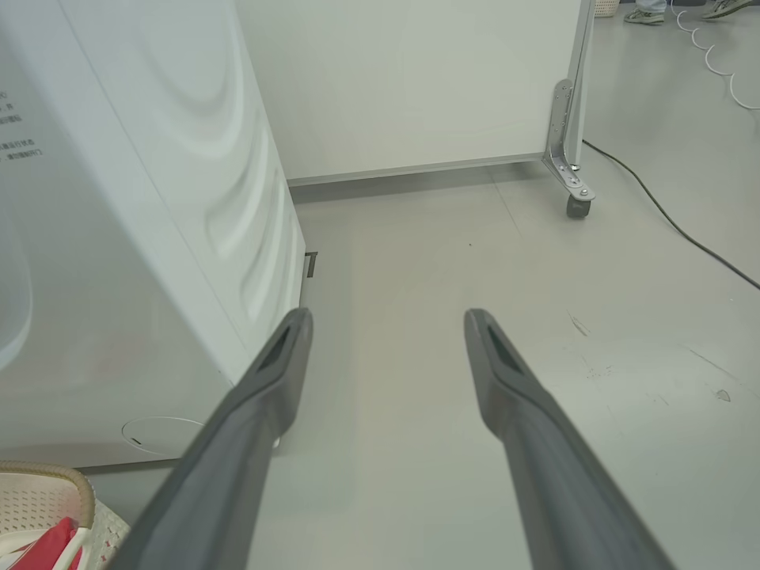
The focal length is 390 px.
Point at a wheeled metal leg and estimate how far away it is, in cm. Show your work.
Pixel: (579, 204)
Endpoints: (553, 97), (575, 218)
Span in pixels = √((575 - 553)² + (218 - 97)²) = 123 px
Actual span ≈ 25.2 cm
Depth = focal length × actual span / span in pixels = 390 × 25.2 / 123 = 79.9 cm
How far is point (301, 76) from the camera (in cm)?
72.0
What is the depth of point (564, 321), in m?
0.603
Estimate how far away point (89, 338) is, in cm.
30.4
